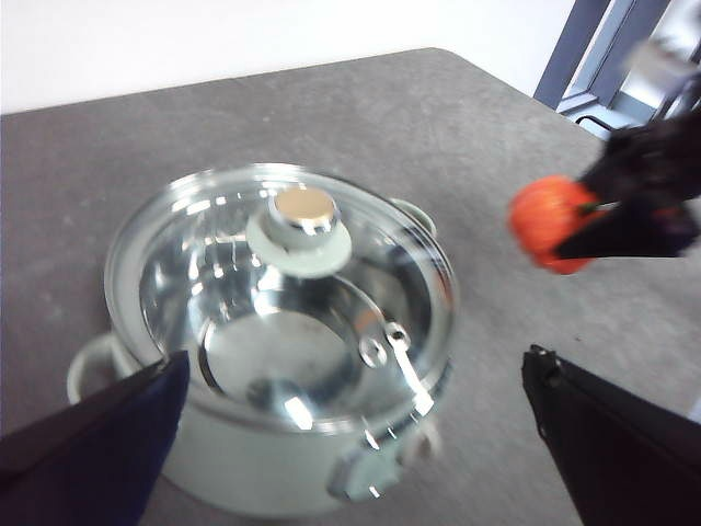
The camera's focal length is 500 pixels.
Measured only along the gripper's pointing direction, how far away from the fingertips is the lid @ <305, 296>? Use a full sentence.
Depth-wise, along the approach, the lid @ <305, 296> lies in front of the fingers by 31.6 centimetres.
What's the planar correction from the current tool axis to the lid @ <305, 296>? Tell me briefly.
It's 5.1 centimetres to the left and 12.2 centimetres down.
